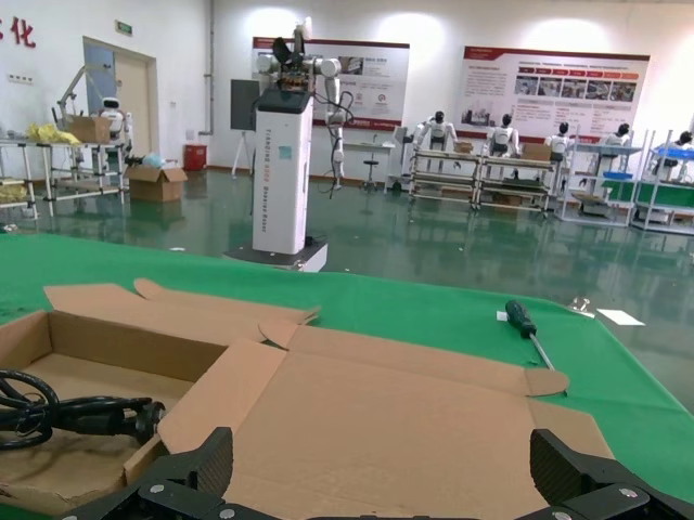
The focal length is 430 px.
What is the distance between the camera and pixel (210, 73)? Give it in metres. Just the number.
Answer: 6.865
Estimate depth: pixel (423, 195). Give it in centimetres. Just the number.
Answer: 613.7
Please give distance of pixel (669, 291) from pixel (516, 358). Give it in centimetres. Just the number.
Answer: 356.7
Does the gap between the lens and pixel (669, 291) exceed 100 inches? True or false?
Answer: True
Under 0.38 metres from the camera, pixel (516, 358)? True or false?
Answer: False
